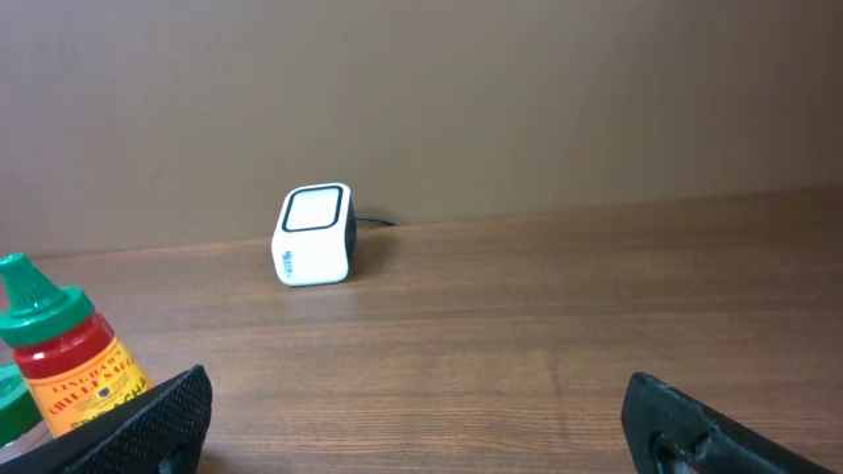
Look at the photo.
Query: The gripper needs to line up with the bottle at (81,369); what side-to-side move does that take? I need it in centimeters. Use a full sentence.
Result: To line the gripper up with the bottle at (81,369), it needs to move 18.6 cm to the left.
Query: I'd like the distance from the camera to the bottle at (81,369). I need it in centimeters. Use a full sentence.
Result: The camera is separated from the bottle at (81,369) by 23.3 cm.
